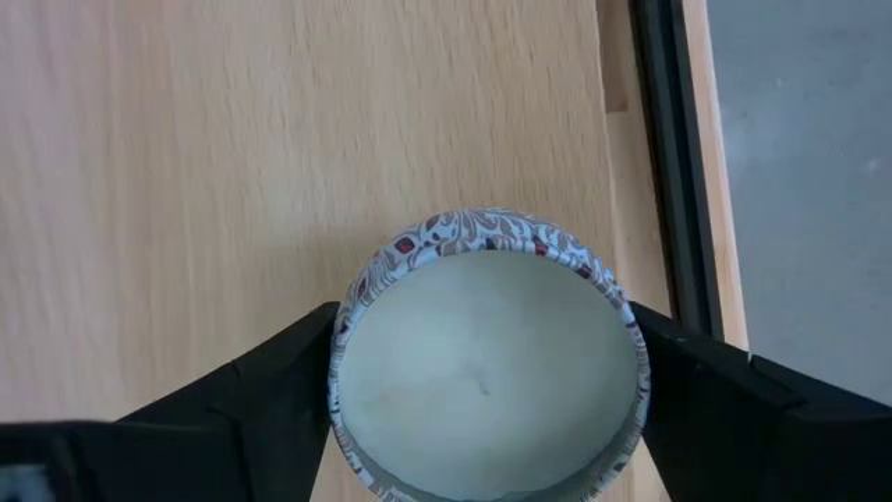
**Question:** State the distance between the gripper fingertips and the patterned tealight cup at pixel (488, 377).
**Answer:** Around 19 millimetres to the patterned tealight cup at pixel (488, 377).

